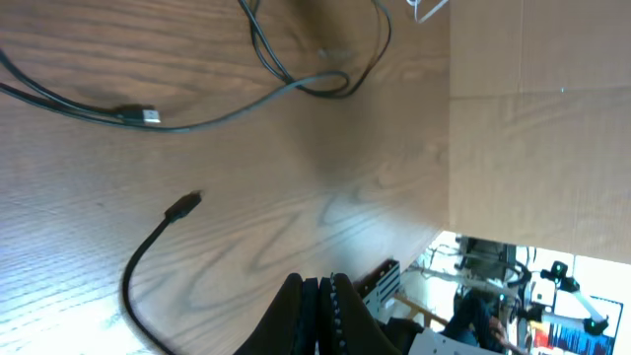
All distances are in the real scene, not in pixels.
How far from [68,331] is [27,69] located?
218mm

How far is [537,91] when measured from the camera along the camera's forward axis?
2.500 feet

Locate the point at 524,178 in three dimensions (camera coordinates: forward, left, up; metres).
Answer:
(0.831, -0.539, -0.003)

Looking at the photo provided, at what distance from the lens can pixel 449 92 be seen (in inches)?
34.93

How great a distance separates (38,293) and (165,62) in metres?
0.227

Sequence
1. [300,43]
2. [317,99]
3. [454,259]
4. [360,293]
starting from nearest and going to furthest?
1. [300,43]
2. [317,99]
3. [360,293]
4. [454,259]

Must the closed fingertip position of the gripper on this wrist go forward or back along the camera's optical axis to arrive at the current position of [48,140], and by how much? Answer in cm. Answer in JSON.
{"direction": "forward", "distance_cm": 15.6}

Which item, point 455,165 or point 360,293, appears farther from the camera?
point 455,165

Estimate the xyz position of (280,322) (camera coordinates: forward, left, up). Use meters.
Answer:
(0.065, 0.008, -0.030)

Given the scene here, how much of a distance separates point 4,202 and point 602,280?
309.6 centimetres

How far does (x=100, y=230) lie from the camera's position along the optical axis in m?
0.285

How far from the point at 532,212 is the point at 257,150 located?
78.3 centimetres

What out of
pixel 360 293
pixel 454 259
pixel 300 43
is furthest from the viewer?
pixel 454 259

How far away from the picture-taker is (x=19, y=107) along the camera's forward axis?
237 mm

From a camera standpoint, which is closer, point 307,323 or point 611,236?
point 307,323

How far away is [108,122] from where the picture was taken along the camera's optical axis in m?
0.280

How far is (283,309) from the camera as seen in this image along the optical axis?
7.0 cm

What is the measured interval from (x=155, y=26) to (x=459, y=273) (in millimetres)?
3256

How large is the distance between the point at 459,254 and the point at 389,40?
9.659 feet

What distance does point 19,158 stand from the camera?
0.240 m

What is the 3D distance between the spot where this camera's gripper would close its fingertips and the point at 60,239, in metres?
0.273

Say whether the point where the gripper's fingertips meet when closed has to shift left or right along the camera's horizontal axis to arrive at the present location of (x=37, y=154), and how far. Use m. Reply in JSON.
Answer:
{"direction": "left", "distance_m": 0.218}

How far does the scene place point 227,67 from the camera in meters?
0.364

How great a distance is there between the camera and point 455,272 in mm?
3067

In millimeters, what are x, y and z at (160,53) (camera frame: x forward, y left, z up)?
(308, 153, 120)

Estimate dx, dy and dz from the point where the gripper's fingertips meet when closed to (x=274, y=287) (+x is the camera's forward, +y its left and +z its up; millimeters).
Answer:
(362, 61, -123)

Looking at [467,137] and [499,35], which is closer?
[499,35]
